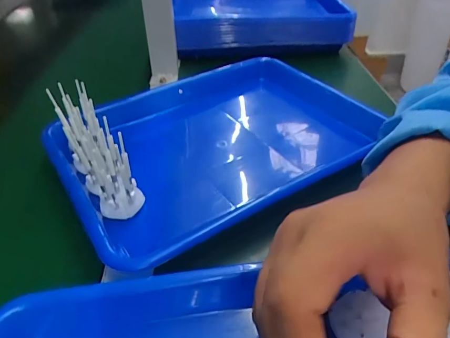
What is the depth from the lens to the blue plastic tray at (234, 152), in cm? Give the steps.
Edge pixels: (98, 256), (381, 114)
Physical size across the view ≈ 35.8 cm
Apparent size = √((381 - 98)² + (256 - 114)²) = 317 px
Focal length ≈ 360 px
Depth = focal length · physical size / apparent size = 360 · 35.8 / 317 = 40.7 cm
